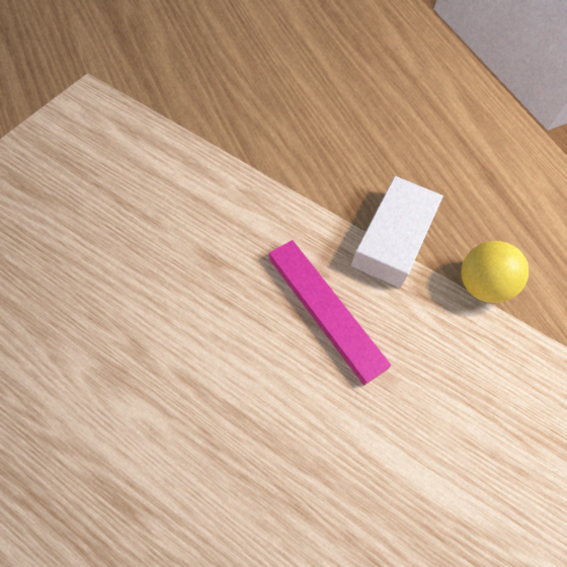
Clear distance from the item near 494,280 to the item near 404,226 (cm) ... 4.1
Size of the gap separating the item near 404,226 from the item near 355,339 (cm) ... 3.6
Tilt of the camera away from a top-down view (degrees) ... 28
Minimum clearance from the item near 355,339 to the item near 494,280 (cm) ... 10.3
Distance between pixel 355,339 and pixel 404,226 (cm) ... 12.2
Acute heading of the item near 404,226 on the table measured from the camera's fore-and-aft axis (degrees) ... 22
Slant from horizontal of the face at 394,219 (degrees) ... 0
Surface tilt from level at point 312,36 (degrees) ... 0
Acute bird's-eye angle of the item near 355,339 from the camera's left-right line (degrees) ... 56
